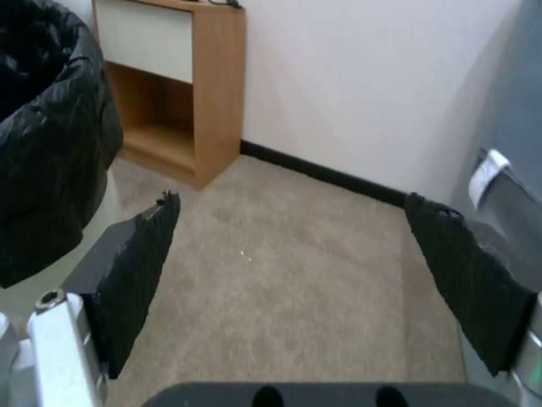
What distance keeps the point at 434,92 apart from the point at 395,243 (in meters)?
0.39

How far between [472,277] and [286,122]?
1.06 metres

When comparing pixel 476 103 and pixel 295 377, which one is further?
pixel 476 103

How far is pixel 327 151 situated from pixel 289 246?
1.345 ft

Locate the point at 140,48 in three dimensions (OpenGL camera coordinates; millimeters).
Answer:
(-417, 368, -874)

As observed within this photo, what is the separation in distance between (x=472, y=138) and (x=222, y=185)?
84.7 centimetres

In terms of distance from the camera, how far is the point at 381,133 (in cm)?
99.1

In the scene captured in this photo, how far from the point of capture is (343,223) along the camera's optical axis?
927mm

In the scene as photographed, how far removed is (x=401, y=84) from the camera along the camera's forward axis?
924 mm

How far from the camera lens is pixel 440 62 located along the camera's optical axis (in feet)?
2.83

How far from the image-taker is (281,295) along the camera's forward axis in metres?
0.67

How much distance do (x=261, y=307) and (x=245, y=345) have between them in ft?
0.29

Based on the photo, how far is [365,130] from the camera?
39.82 inches

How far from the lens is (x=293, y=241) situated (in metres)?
0.83

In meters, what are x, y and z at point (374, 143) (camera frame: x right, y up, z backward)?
(0.380, 0.165, -1.012)

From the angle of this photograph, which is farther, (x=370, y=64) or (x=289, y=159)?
(x=289, y=159)

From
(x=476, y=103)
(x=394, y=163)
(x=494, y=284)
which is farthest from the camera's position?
(x=394, y=163)

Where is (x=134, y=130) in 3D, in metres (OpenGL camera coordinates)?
(-0.553, 0.221, -1.113)

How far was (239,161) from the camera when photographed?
1.18 meters

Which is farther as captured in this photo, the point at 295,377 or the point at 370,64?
the point at 370,64

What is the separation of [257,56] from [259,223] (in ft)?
1.73

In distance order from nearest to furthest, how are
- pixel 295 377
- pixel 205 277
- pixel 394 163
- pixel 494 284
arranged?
1. pixel 494 284
2. pixel 295 377
3. pixel 205 277
4. pixel 394 163

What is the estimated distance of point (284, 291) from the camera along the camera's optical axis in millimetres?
682
